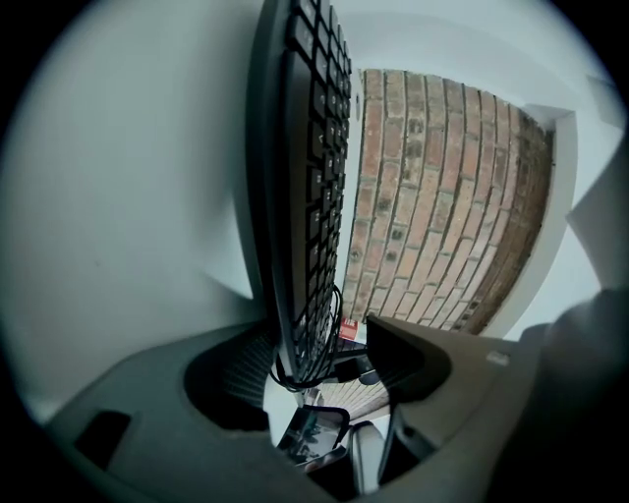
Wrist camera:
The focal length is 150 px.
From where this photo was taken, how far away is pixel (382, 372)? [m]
0.062 m
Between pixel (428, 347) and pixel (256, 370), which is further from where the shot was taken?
Pixel (256, 370)
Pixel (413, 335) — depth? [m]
0.048 m
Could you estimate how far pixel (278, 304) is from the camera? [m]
0.060 m
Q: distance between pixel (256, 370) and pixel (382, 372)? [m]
0.066 m
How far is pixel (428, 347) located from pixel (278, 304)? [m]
0.060 m
